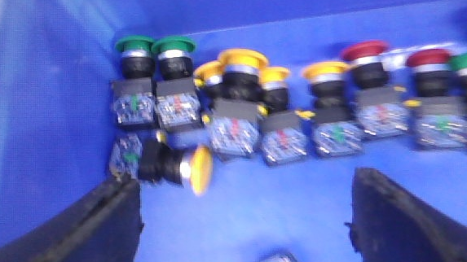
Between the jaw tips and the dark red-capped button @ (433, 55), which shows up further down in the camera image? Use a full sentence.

The jaw tips are further down in the camera image.

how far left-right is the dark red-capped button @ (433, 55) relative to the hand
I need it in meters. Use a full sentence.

To line the gripper up with the dark red-capped button @ (433, 55), it needs to move 0.152 m right.

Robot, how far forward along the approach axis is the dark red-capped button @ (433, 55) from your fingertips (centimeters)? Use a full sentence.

The gripper's remaining advance to be level with the dark red-capped button @ (433, 55) is 20.5 cm.

